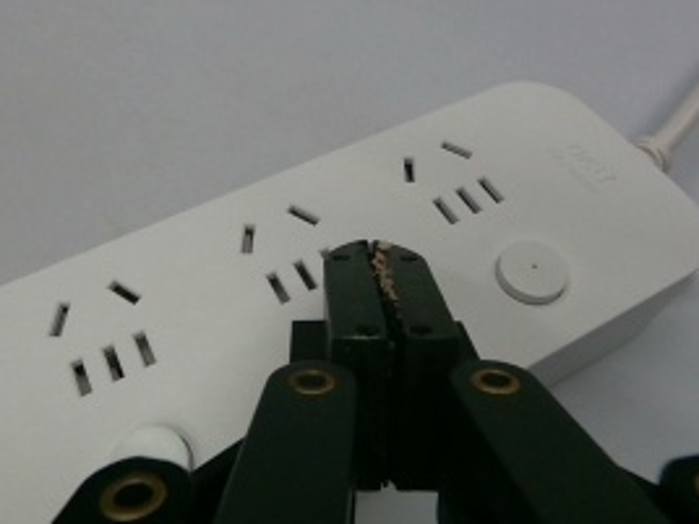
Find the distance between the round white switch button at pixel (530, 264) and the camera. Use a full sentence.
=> Along the camera's viewing axis, the round white switch button at pixel (530, 264) is 11.6 centimeters out.
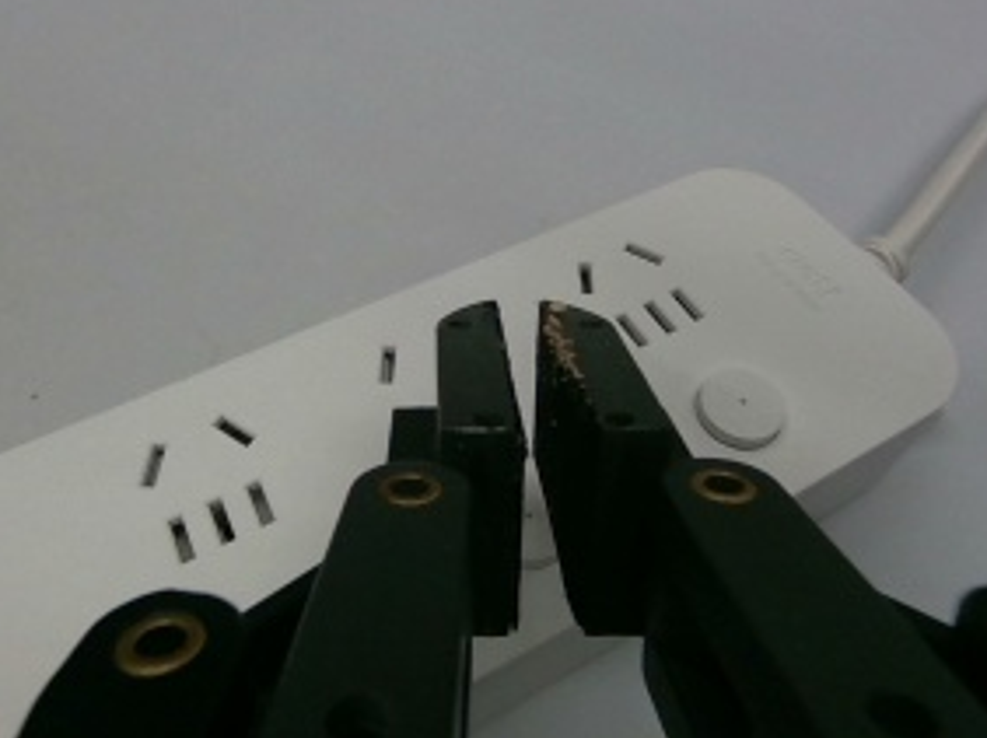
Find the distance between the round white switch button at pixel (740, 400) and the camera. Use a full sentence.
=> Along the camera's viewing axis, the round white switch button at pixel (740, 400) is 12.6 centimeters out.
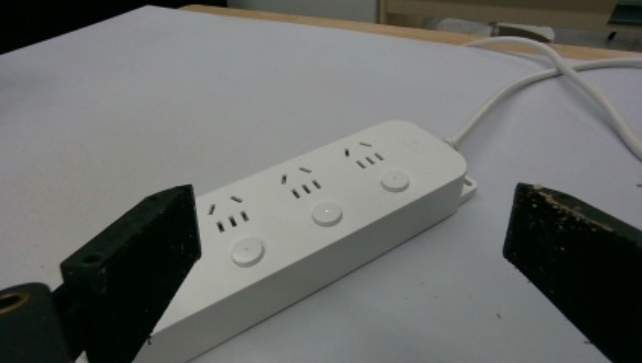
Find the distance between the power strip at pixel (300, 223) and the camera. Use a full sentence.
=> Along the camera's viewing axis, the power strip at pixel (300, 223) is 15.7 centimeters out.
